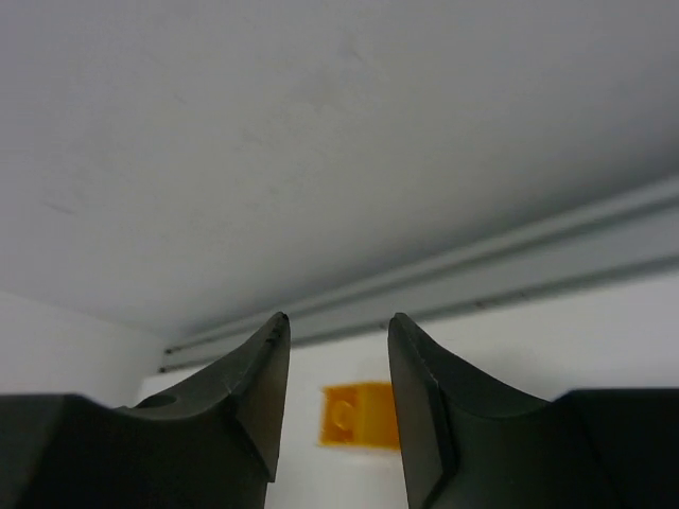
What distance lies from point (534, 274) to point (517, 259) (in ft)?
0.06

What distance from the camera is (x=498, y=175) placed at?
23.0 cm

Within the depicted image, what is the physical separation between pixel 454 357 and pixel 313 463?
21.7 centimetres

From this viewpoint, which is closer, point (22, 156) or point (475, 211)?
point (475, 211)

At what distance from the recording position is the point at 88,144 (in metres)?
0.28

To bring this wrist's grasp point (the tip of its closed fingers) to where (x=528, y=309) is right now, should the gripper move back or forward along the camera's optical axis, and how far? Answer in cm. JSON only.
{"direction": "forward", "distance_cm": 5.9}

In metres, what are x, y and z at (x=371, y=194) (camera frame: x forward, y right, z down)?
(0.267, 0.017, -0.040)

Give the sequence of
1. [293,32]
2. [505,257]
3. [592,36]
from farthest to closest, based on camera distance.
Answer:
[505,257], [293,32], [592,36]

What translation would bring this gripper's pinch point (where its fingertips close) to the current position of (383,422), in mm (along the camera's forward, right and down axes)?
(48, 20, 55)

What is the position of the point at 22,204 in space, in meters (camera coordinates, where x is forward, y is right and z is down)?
(0.370, -0.289, -0.048)

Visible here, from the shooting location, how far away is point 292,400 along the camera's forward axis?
1.066ft

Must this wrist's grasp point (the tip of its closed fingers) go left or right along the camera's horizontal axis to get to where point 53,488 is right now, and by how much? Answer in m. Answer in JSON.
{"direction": "left", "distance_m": 0.021}

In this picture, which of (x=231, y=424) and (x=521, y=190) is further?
(x=521, y=190)

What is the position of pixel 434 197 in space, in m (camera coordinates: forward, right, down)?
(0.258, 0.055, -0.037)

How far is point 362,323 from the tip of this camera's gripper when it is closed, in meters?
0.17

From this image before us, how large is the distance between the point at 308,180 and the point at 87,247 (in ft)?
0.98

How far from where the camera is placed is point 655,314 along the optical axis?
0.17 m

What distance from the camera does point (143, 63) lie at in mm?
207

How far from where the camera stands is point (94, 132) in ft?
0.86

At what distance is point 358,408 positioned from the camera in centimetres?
20.4

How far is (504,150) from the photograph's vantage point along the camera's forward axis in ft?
0.70

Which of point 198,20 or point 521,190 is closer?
point 198,20

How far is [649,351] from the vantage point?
0.525ft

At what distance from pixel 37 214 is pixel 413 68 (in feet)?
1.24

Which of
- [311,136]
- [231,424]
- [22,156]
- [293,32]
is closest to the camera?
[231,424]

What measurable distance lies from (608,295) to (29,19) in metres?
0.30

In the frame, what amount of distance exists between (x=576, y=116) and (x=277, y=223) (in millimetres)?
208
